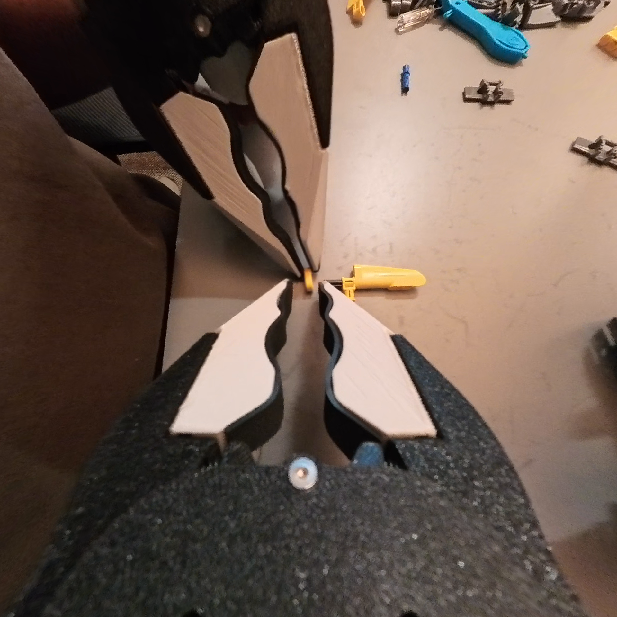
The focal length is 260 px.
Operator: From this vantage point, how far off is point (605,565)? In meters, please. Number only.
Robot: 0.12
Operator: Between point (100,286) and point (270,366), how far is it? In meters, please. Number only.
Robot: 0.11
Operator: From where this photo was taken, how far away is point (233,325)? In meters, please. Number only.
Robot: 0.10
